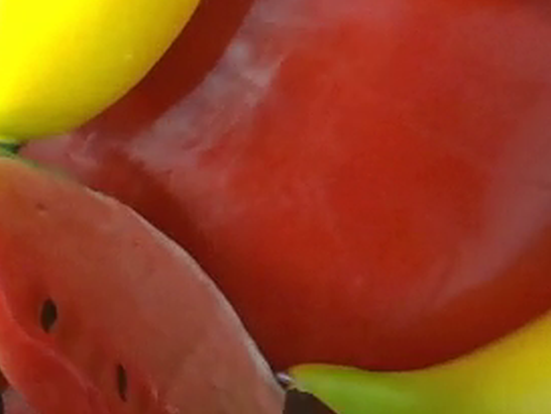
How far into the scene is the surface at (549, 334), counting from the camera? 154 millimeters
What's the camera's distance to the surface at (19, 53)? 115 millimeters
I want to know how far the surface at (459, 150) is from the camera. 168 millimeters
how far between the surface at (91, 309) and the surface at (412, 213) 77 millimeters
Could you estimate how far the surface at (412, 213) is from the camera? 170 millimeters
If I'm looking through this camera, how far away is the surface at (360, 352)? 175 millimeters
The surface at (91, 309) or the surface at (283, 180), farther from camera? The surface at (283, 180)
